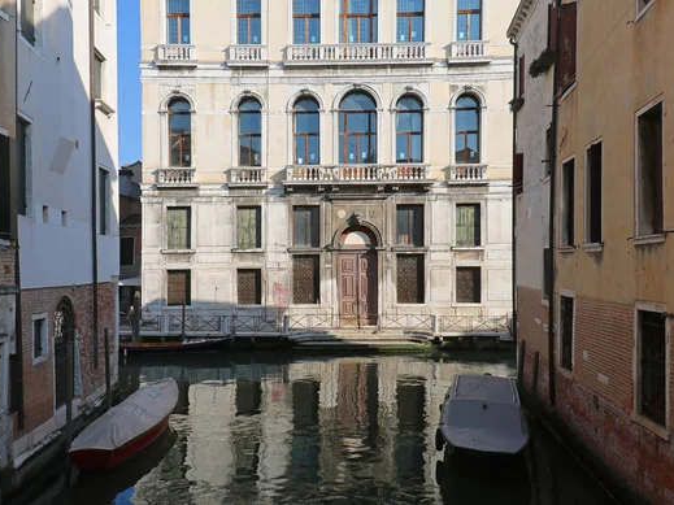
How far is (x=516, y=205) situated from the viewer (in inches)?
615

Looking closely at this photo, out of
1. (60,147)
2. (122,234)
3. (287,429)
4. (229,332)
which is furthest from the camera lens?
(122,234)

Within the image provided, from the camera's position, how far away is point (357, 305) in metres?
23.7

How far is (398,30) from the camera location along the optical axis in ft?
77.5

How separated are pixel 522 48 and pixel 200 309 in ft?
48.0

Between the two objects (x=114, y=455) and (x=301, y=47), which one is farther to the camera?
(x=301, y=47)

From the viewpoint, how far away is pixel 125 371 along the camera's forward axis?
734 inches

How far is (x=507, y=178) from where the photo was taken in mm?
23135

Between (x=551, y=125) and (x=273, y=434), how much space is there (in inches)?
310

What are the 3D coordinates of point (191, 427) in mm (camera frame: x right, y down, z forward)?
(-2899, 3494, 12360)

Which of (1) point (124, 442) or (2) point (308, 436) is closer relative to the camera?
(1) point (124, 442)

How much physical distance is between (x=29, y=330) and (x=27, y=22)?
4.59 meters

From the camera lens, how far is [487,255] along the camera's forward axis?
23.2 metres

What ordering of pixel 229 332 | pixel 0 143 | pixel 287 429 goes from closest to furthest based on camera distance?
pixel 0 143, pixel 287 429, pixel 229 332

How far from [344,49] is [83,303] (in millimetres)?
15582

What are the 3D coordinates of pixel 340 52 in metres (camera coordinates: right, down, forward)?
(0.15, -7.55, 23.49)

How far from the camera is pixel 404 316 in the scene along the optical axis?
23083mm

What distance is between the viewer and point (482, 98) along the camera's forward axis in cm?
2328

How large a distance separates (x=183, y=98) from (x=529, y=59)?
14.2 m

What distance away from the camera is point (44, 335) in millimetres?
9626

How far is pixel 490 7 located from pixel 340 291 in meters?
11.9

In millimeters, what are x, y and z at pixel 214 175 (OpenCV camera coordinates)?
(-4655, -2921, 23657)

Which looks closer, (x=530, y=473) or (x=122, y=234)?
(x=530, y=473)
